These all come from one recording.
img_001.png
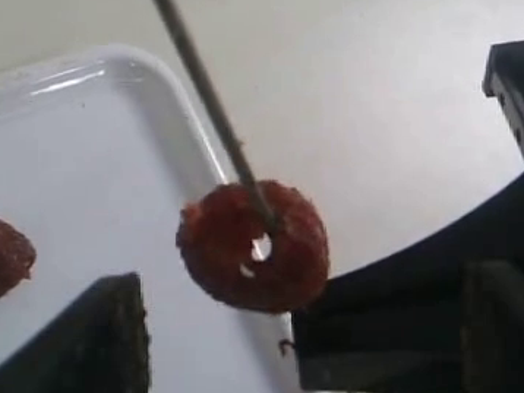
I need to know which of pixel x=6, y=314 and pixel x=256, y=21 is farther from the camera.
Pixel x=256, y=21.
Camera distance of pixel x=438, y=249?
15.6 centimetres.
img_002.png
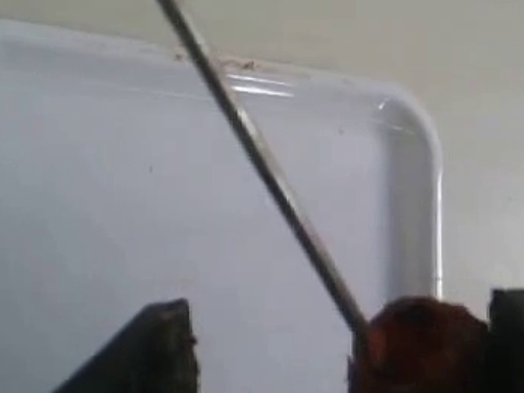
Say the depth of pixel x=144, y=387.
9.7 centimetres.
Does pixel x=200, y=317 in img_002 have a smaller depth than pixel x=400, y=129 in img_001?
Yes.
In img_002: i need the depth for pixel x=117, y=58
24.9 centimetres.
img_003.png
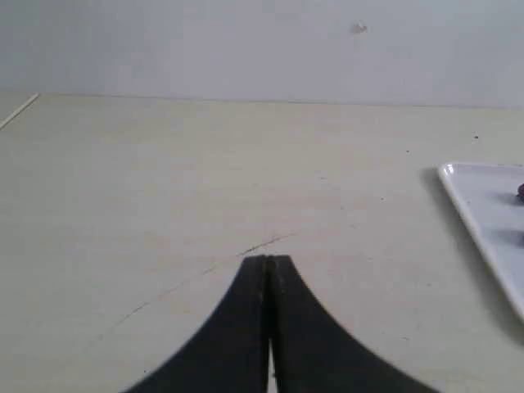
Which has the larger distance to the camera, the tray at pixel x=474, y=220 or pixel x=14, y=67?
Pixel x=14, y=67.
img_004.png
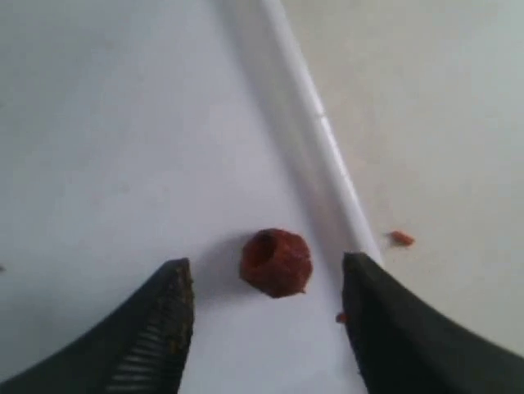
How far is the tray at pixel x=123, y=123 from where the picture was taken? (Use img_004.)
14.9 centimetres.
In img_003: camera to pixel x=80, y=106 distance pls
65.2 centimetres.
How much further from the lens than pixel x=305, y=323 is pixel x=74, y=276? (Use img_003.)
27.3 centimetres.
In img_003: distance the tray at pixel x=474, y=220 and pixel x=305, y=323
41.0 centimetres.
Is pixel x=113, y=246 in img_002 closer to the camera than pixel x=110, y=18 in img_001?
Yes.
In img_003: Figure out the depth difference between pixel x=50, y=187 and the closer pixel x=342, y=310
13.1 centimetres.
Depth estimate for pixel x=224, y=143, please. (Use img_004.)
15.3 centimetres.
